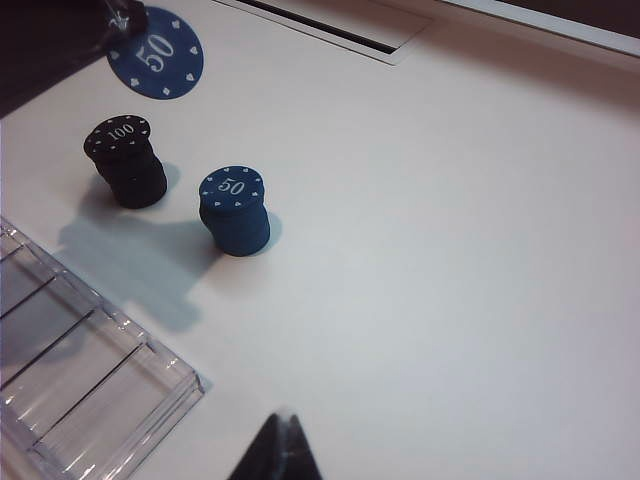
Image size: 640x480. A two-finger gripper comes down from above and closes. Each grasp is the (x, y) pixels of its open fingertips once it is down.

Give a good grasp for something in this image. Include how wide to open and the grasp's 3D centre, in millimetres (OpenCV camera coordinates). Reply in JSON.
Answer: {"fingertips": [[188, 233], [285, 209]], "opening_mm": 64, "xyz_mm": [-57, -11, 296]}

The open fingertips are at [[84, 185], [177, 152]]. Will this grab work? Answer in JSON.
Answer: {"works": true}

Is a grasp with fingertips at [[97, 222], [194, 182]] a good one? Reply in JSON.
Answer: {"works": false, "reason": "misses"}

